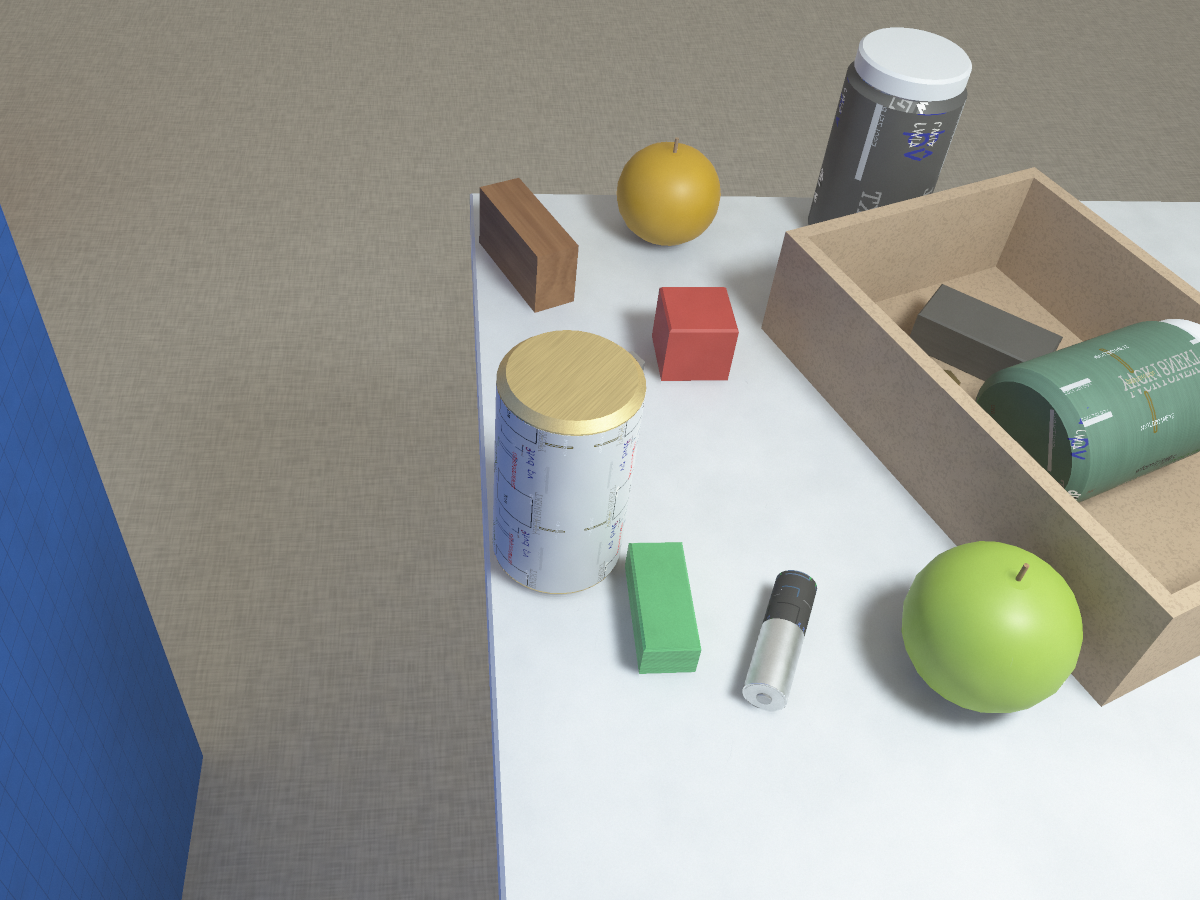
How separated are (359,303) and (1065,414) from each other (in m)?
1.545

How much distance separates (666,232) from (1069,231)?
257 mm

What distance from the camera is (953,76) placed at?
66.7 centimetres

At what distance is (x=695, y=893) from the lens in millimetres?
452

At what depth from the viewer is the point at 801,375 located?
67.6 cm

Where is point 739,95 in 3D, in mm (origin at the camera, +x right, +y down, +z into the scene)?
(324, -823, 2552)

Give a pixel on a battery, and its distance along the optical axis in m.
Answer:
(780, 641), 0.515 m

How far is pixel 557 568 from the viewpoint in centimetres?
52.8

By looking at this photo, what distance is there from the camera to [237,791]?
1308 millimetres

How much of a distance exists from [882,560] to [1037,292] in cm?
27.1

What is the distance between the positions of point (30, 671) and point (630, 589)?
506mm

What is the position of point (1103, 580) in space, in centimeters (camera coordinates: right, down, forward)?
(23.1, 6.0, 50.5)

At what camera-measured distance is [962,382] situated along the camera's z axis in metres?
0.680

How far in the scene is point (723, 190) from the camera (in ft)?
7.466

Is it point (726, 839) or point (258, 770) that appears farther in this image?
point (258, 770)

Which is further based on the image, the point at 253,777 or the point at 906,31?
the point at 253,777

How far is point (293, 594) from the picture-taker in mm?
1505

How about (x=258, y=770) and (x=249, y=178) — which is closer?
(x=258, y=770)
